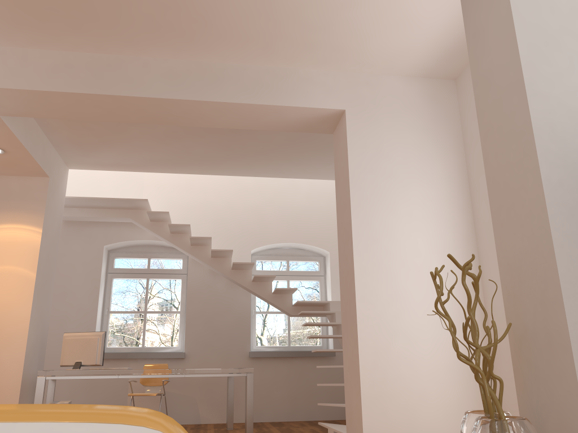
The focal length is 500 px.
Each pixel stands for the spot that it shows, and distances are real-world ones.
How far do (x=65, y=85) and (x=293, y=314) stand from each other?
4.38 metres

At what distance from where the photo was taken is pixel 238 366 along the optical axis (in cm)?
756

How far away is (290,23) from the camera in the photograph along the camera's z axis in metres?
4.05

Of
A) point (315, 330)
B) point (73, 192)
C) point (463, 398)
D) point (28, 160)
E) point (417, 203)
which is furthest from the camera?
point (315, 330)

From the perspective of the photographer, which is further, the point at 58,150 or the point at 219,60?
the point at 58,150

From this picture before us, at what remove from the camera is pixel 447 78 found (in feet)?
15.9

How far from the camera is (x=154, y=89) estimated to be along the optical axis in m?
4.37

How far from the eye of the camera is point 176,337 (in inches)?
376

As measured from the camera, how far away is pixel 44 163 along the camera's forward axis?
5.86 metres

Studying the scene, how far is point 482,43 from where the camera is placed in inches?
87.8

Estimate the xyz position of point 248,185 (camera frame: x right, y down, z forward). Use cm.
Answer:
(-68, -53, 846)

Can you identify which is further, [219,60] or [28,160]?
[28,160]

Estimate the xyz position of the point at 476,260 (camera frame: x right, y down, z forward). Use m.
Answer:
(1.62, 0.38, 4.34)

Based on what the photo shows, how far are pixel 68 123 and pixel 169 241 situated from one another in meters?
2.32

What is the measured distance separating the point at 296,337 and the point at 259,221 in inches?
113

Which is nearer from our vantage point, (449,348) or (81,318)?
(449,348)

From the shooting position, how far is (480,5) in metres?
2.26

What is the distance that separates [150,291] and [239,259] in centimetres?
265

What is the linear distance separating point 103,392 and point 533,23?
23.4ft

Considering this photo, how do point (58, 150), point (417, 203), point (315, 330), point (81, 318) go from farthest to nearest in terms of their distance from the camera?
point (315, 330), point (81, 318), point (58, 150), point (417, 203)

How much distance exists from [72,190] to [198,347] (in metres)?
3.21

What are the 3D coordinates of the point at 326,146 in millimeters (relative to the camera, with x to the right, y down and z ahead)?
(471, -874, 6277)

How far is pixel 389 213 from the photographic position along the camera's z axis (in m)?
4.35
